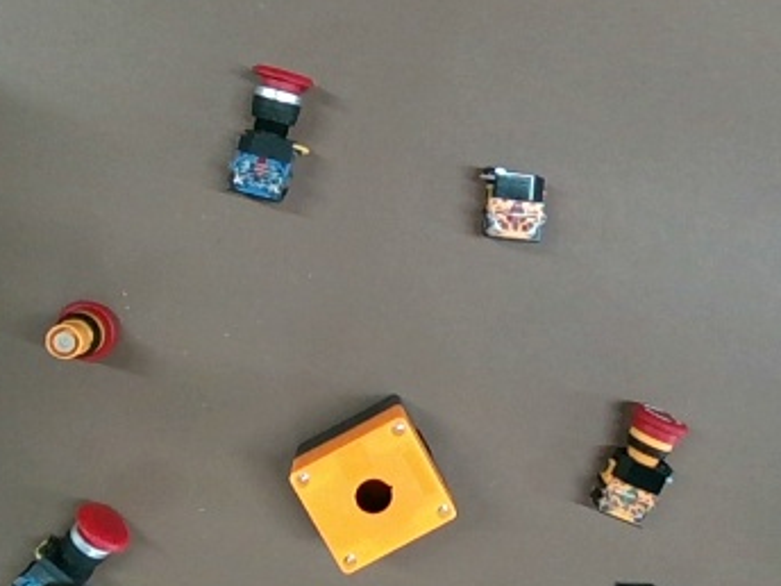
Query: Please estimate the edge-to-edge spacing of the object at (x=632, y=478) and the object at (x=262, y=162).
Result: Approx. 264 mm.
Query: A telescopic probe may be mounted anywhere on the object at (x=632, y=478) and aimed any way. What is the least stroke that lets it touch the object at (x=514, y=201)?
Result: Approx. 129 mm.
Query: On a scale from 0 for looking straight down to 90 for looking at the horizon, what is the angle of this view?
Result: Approx. 6 degrees.
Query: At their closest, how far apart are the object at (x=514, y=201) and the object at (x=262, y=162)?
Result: Approx. 111 mm.
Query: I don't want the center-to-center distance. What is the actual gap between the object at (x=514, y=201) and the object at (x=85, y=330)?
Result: Approx. 240 mm.
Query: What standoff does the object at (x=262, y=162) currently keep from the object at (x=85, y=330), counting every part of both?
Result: Approx. 113 mm.
